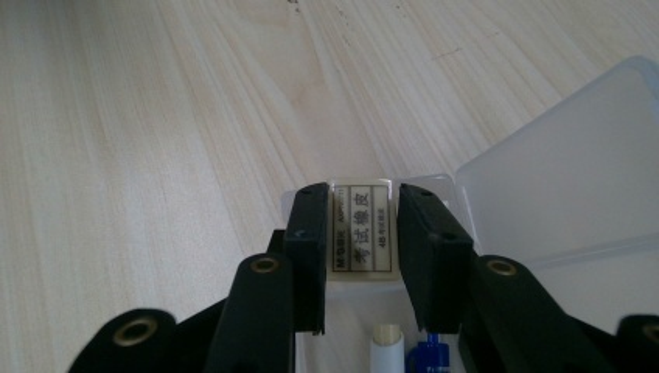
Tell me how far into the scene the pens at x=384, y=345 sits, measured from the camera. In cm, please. Close to 12.5 cm.
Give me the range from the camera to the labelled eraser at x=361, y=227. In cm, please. 9.7 cm, roughly.
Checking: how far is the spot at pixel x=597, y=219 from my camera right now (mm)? 89 mm from the camera.
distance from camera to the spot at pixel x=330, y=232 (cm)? The depth is 9.7 cm.
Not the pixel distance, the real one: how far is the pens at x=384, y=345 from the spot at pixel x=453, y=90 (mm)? That's roughly 131 mm.
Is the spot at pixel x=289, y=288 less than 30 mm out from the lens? no
